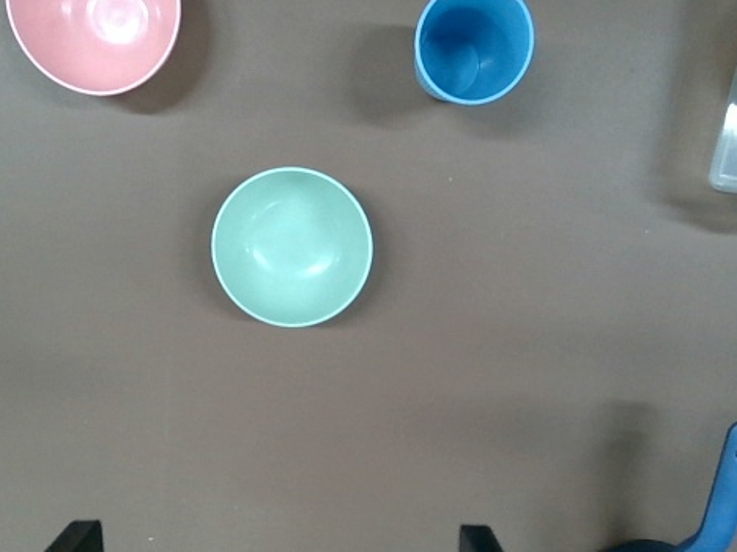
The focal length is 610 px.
Q1. What's the distance from my viewpoint to the point at [73, 11]? Write numbers in words.
A1. fifty centimetres

Q2. Distance of the point at [46, 511] from the lens? Write numbers in words.
A2. sixty centimetres

Q3. What's the camera depth reading for the point at [304, 287]? Write numbers in words.
A3. fifty-five centimetres

Q4. Guess how far the point at [711, 417] is from the lens. Write numbers in words.
A4. sixty-two centimetres

Q5. Camera distance of the point at [306, 137]? Write numbers in words.
A5. fifty-five centimetres

Q6. Roughly how far is the point at [711, 417] from the point at [304, 287] in the actual scene? Write numbers in words.
A6. forty-two centimetres

Q7. how far is the point at [306, 137] from the point at [46, 511] in real life
Write numbers in words.
A7. forty-seven centimetres

Q8. The point at [334, 478] from the point at [73, 11], distance? Write numbers in words.
A8. forty-nine centimetres

